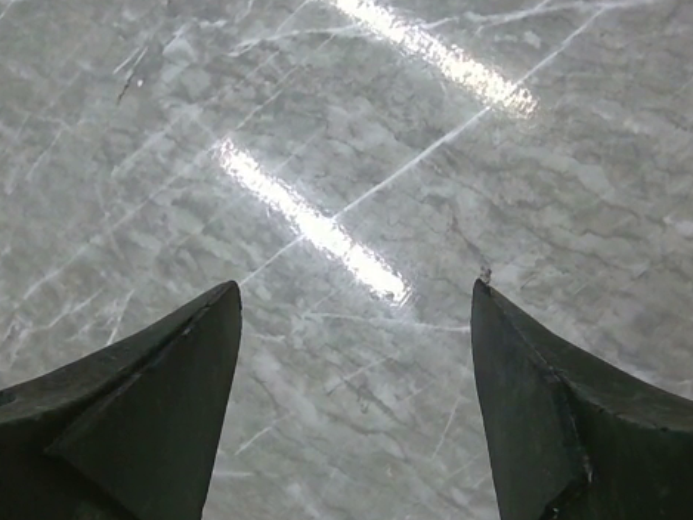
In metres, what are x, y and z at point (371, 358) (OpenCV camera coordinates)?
(0.013, 0.049, 0.296)

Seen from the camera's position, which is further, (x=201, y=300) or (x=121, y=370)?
(x=201, y=300)

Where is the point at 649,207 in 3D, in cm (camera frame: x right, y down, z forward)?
(12.7, -2.2, 23.7)

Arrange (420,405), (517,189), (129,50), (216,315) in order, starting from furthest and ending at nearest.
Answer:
(129,50), (420,405), (517,189), (216,315)

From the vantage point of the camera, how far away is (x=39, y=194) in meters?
0.40

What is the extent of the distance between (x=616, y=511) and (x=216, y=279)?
0.29m

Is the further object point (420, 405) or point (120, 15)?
point (120, 15)

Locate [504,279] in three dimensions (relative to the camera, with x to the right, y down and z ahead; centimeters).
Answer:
(7.3, 0.9, 26.5)

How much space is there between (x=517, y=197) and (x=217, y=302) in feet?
0.56

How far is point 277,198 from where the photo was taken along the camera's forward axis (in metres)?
0.31

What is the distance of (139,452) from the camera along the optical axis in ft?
0.30

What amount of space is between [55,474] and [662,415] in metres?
0.07

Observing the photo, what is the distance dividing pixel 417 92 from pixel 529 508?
0.22 meters

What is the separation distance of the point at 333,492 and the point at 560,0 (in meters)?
0.27

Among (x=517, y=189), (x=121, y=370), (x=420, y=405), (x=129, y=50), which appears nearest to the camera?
(x=121, y=370)

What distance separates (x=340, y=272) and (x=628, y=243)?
137 mm

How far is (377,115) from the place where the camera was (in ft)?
0.94

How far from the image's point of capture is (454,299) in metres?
0.28

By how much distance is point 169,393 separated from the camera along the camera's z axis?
10.4cm

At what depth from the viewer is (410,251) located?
0.28 metres

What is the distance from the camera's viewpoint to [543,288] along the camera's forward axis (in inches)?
10.14

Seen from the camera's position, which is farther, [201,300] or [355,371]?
[355,371]

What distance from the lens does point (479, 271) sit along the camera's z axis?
0.27 m
